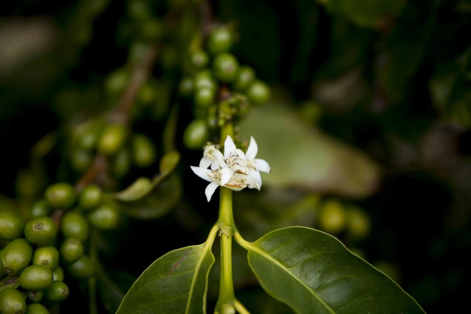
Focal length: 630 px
Depth comparison of the white coffee flower near (x=230, y=167) and the blurred leaf near (x=307, y=155): the farther is the blurred leaf.
The span of the white coffee flower near (x=230, y=167) from edge to edge is 3.1cm.
The span of the coffee berry cluster near (x=218, y=87) from edge to edge is 4.3cm.
The green coffee cherry near (x=35, y=278) measures 1.3cm across.
Of the glossy green leaf near (x=148, y=183) and the green coffee cherry near (x=35, y=278), the one sitting further away is the glossy green leaf.
